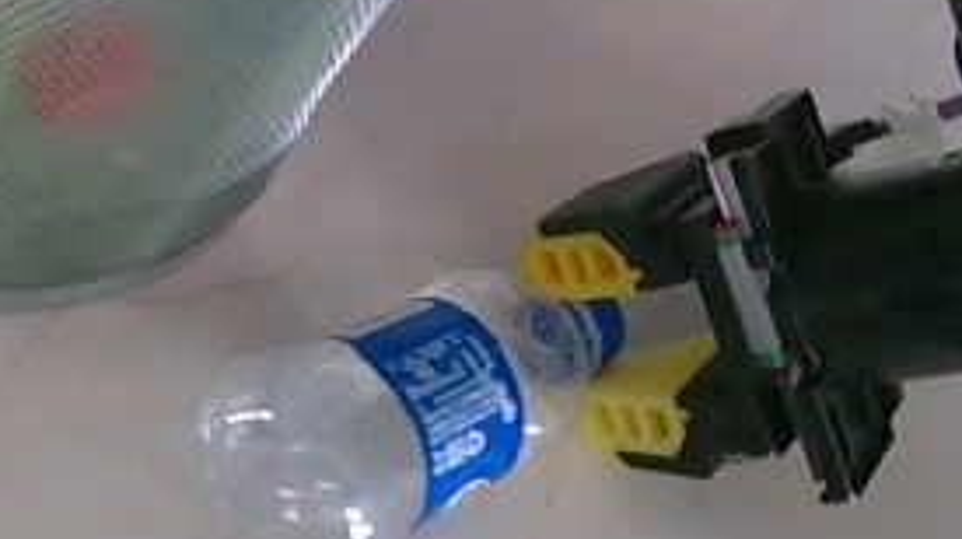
the bottle located at (x=341, y=442) real width ... 5.0 cm
the bottle located at (x=341, y=442) distance from viewpoint ... 34.6 cm
